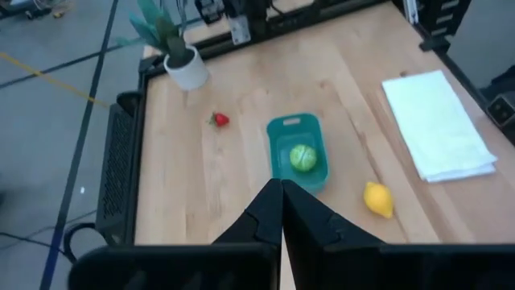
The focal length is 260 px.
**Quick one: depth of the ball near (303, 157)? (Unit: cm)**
48.0 centimetres.

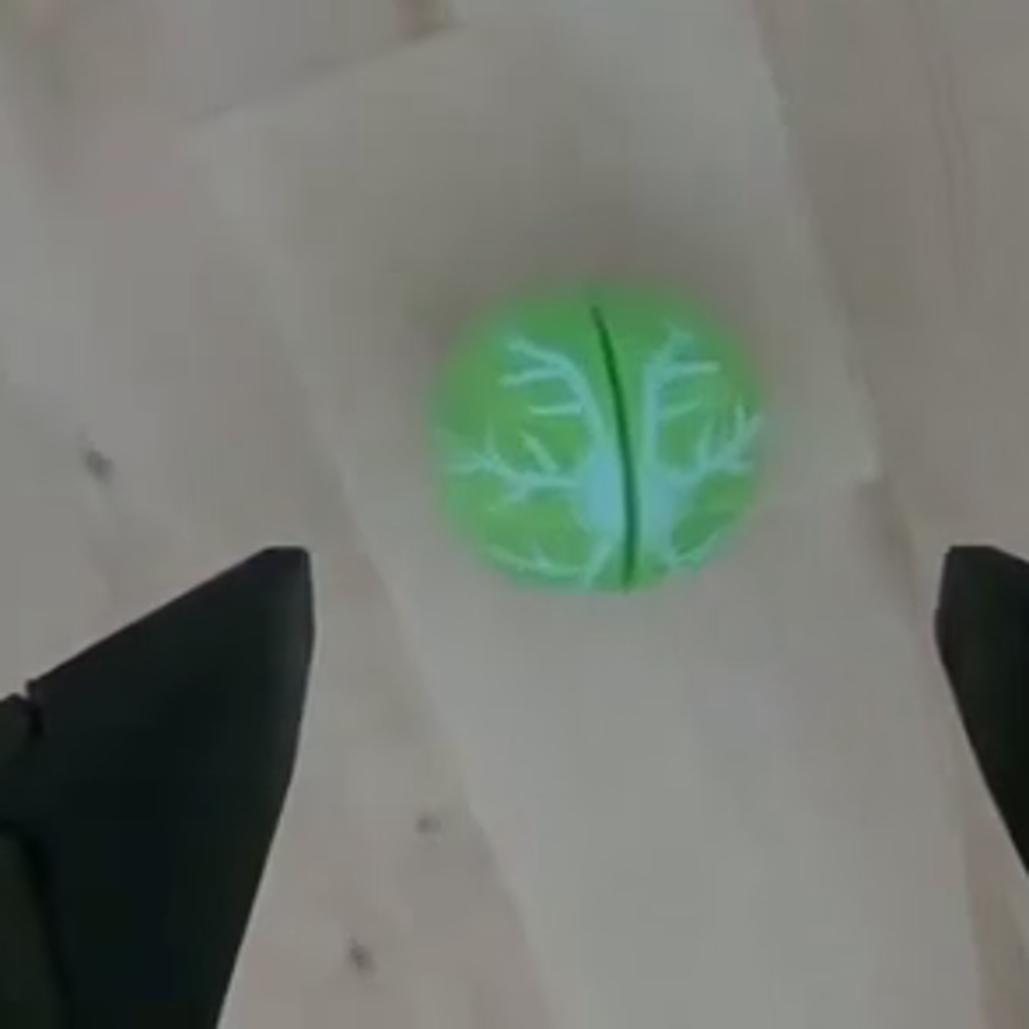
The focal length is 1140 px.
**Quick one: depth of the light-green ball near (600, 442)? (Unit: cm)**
15.9 centimetres.

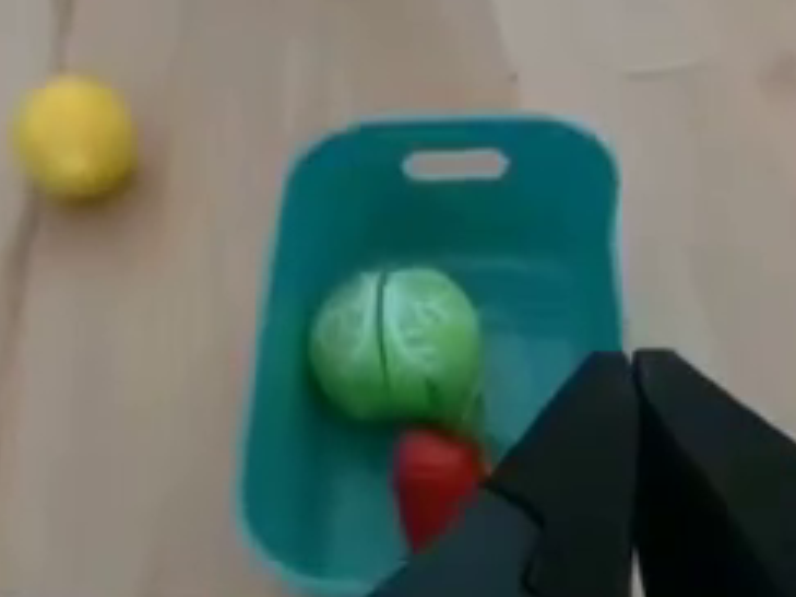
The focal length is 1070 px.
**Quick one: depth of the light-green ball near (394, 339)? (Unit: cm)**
30.5 centimetres.

